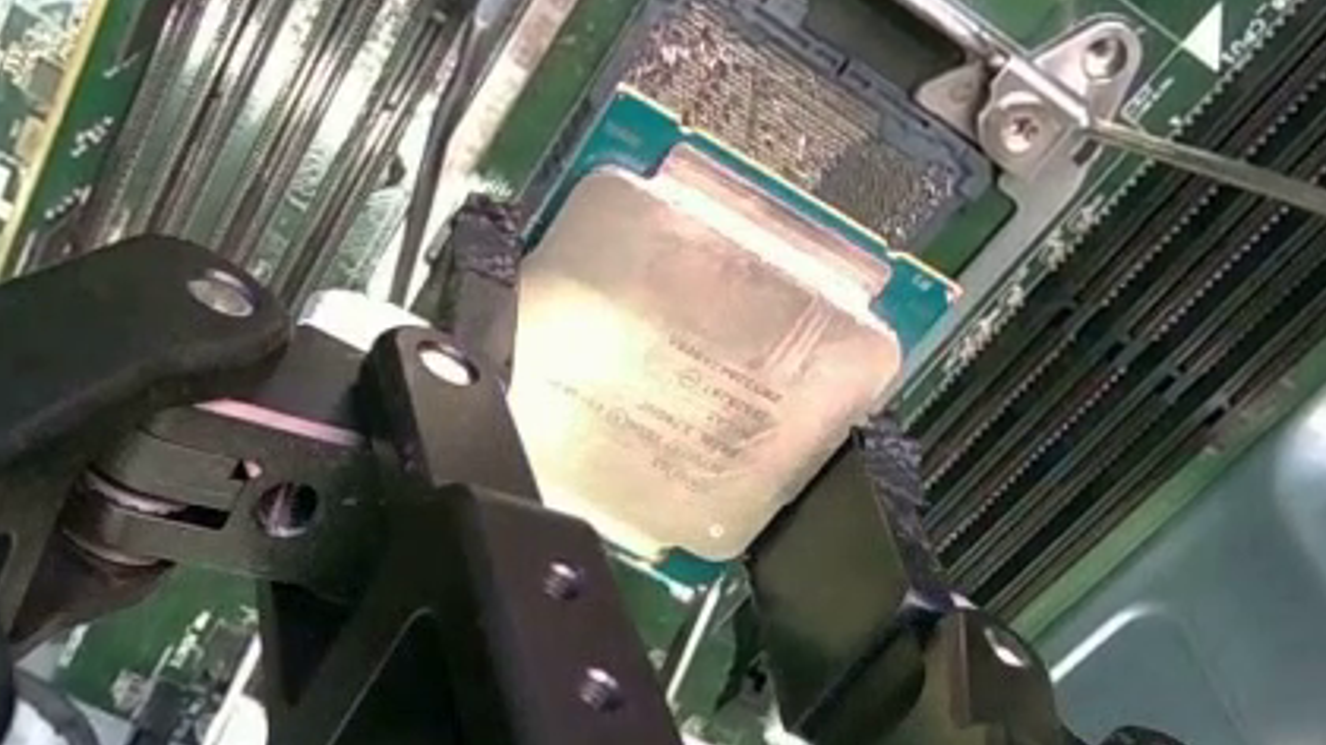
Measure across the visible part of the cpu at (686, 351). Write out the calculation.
Real size ≈ 4.3 cm
Edges: (525, 252), (837, 444)
Apparent size = √((837 - 525)² + (444 - 252)²) = 366 px
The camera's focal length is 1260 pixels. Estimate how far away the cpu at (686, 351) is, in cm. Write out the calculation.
Distance from the camera = focal length × real size / apparent size = 1260 × 4.3 / 366 = 14.8 cm
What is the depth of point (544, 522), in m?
0.090
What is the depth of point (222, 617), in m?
0.223
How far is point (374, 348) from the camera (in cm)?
11.3
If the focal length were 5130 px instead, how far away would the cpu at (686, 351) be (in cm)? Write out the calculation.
Distance from the camera = focal length × real size / apparent size = 5130 × 4.3 / 366 = 60.3 cm
